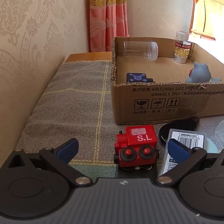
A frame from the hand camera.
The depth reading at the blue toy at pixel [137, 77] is 0.243 m.
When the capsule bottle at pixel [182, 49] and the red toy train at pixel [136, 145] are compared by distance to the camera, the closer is the red toy train.
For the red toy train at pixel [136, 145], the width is 0.049 m.
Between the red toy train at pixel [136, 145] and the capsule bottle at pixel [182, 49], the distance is 0.314 m.
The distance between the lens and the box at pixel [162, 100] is 0.190 m.
